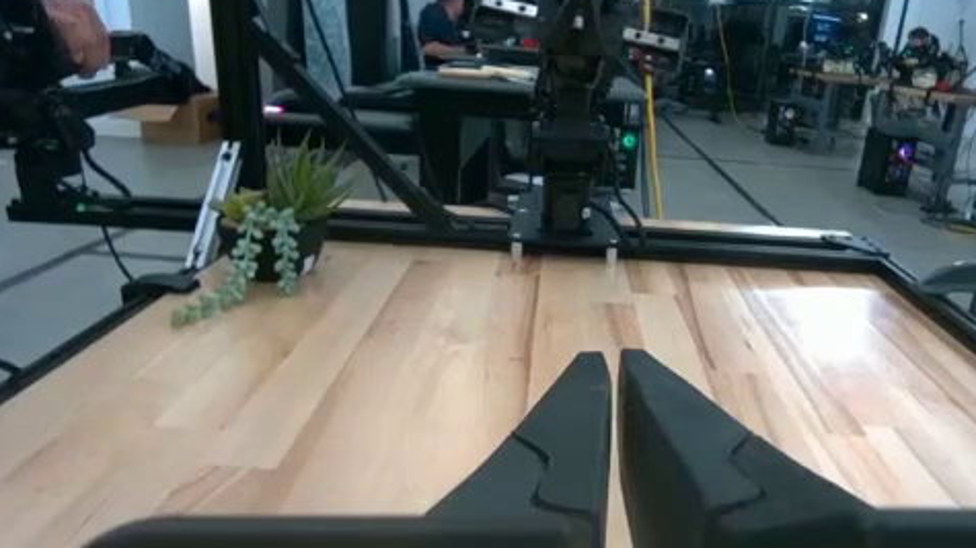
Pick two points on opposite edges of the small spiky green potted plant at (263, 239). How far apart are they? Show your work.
Actual span ≈ 17.1 cm
Edge pixels: (232, 307), (309, 141)
Span in the image = sqrt((309 - 232)^2 + (307 - 141)^2) = 183 px
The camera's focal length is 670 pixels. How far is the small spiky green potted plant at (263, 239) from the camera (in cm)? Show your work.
Depth = focal length * actual span / span in the image = 670 * 17.1 / 183 = 62.6 cm
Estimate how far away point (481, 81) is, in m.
1.197
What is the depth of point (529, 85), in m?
1.194
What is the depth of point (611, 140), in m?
0.731
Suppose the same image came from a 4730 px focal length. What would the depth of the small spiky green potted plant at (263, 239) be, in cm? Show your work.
Depth = focal length * actual span / span in the image = 4730 * 17.1 / 183 = 442.0 cm
